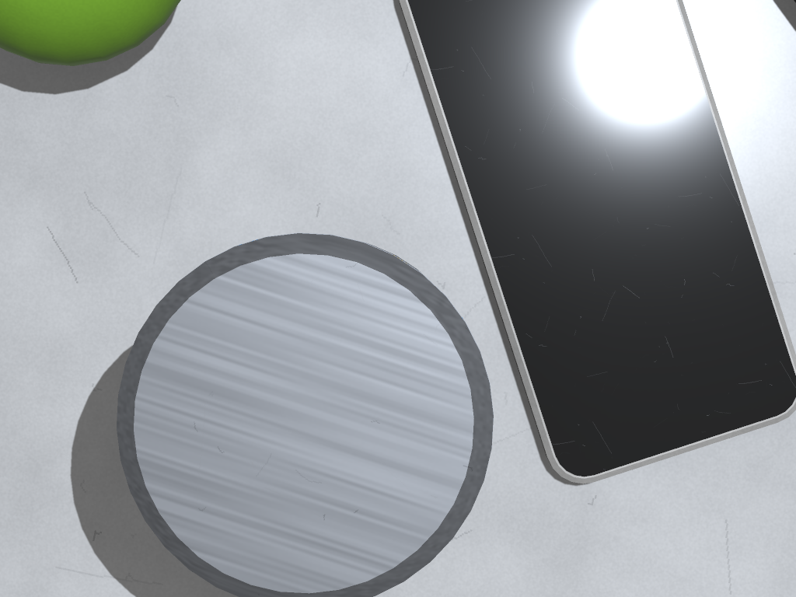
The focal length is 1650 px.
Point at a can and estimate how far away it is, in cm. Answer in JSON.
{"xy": [305, 419], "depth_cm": 31.9}
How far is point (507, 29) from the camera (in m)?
0.418
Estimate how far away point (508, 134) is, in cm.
41.9
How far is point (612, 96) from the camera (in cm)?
41.9
